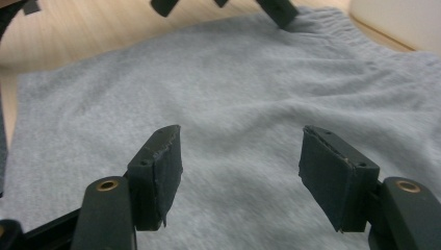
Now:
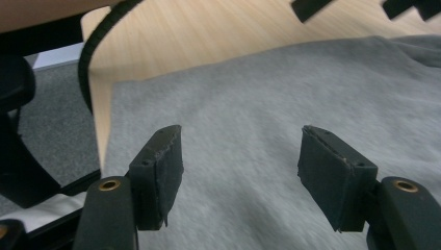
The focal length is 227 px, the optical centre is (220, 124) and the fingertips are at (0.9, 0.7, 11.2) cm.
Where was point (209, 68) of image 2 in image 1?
[115, 53]
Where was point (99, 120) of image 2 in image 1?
[6, 110]
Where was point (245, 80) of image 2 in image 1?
[149, 60]
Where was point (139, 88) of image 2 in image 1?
[45, 76]
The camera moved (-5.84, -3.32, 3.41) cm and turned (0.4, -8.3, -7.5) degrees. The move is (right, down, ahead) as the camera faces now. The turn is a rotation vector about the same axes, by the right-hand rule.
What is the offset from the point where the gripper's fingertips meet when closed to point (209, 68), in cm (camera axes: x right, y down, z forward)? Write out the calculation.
In image 1: (115, 53)
Lens distortion: small
Corrected for the turn = (115, 53) rotated by (-0.4, 8.3, 7.5) degrees = (162, 48)
Shift in x = 162 - 209 = -47 px
Pixels from centre = 162 - 220 = -58 px
Depth = (focal length × move right - pixels from centre × move ahead) / shift = (227 × (-5.84) - (-58) × 3.41) / (-47) = (-1325.68 - (-197.78)) / (-47) = -1127.9 / (-47) = 24.0 cm
Right of the camera = (x - centre x) × depth / focal length = (209 - 220) × 24.0 / 227 = -1.2 cm
Down from the camera = (y - centre y) × depth / focal length = (68 - 124) × 24.0 / 227 = -5.9 cm
Offset = (right, down, depth) - fingertips = (-1.2, -5.9, 24.0) - (0.9, 0.7, 11.2) = (-2.1, -6.6, 12.8) cm
Between the fingers? no
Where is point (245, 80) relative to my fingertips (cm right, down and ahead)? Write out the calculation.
In image 1: (149, 60)
Lens distortion: small
Corrected for the turn = (149, 60) rotated by (-0.4, 8.3, 7.5) degrees = (192, 57)
Shift in x = 192 - 245 = -53 px
Pixels from centre = 192 - 220 = -28 px
Depth = (focal length × move right - pixels from centre × move ahead) / shift = (227 × (-5.84) - (-28) × 3.41) / (-53) = (-1325.68 - (-95.48)) / (-53) = -1230.2 / (-53) = 23.2 cm
Right of the camera = (x - centre x) × depth / focal length = (245 - 220) × 23.2 / 227 = 2.6 cm
Down from the camera = (y - centre y) × depth / focal length = (80 - 124) × 23.2 / 227 = -4.5 cm
Offset = (right, down, depth) - fingertips = (2.6, -4.5, 23.2) - (0.9, 0.7, 11.2) = (1.7, -5.2, 12.0) cm
Between the fingers? no
